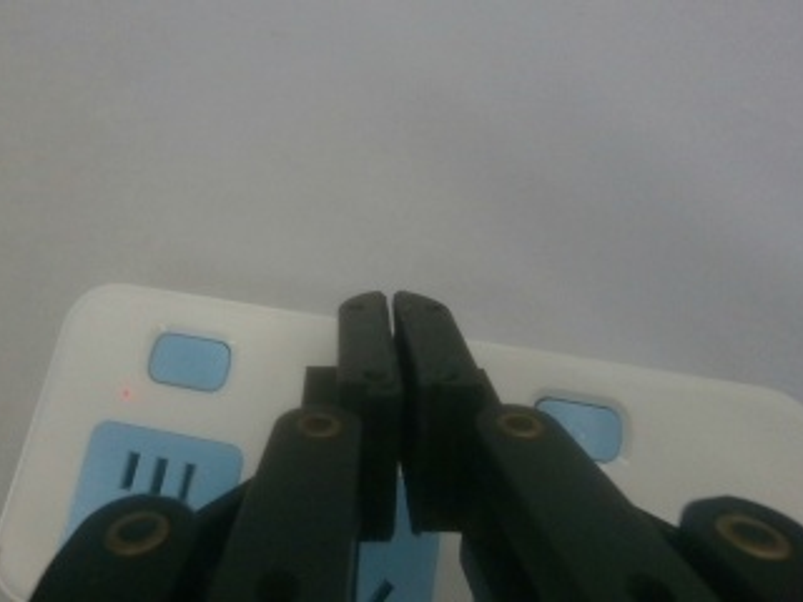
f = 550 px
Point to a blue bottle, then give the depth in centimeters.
No blue bottle in view, so I can't say.

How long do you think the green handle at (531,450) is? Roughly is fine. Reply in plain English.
I can't see the green handle here.

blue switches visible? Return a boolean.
true

